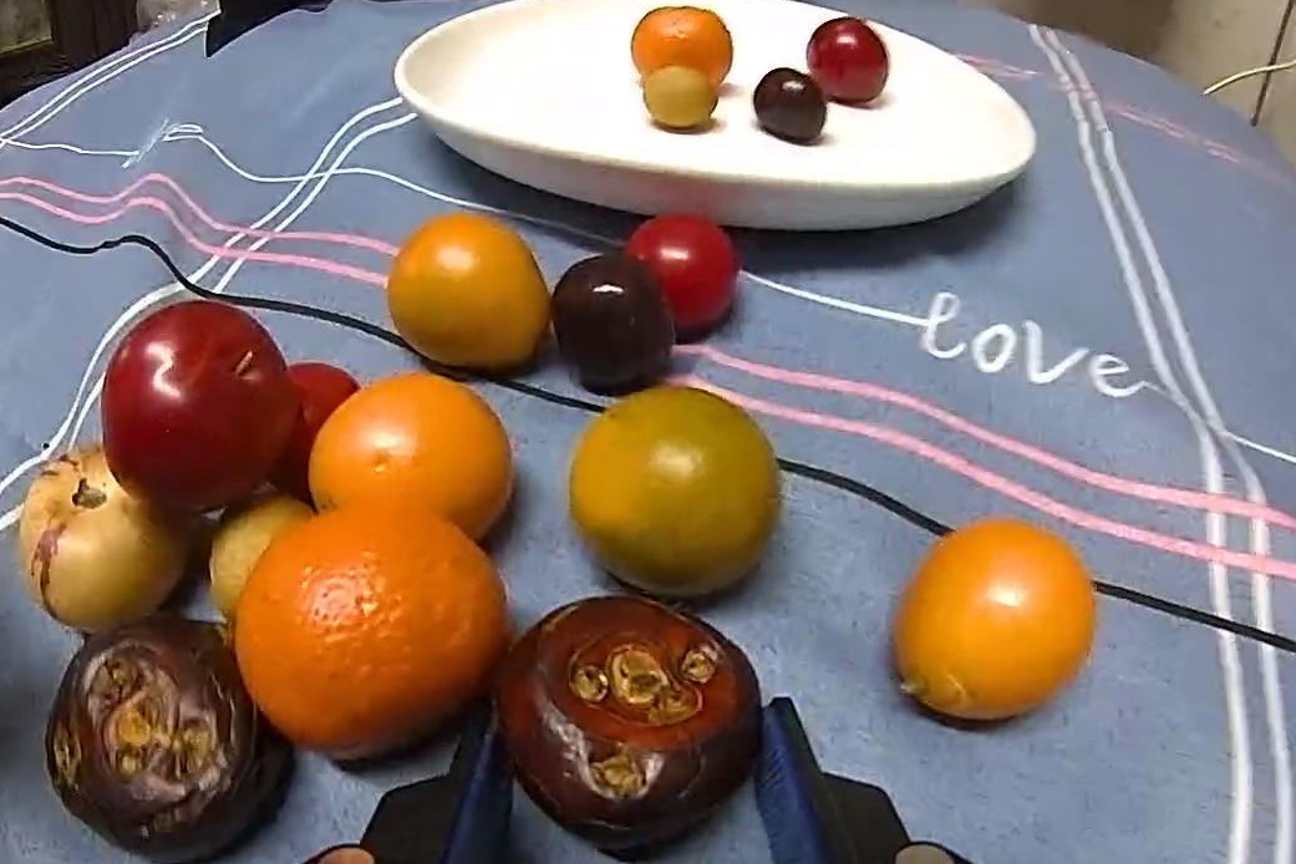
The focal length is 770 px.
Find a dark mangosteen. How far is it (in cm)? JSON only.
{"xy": [631, 718], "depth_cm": 10.6}
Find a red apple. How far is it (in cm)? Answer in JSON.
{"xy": [196, 407], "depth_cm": 11.4}
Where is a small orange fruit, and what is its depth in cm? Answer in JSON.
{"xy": [999, 619], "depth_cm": 11.7}
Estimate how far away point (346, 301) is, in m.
0.20
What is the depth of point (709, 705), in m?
0.11
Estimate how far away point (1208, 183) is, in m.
0.28
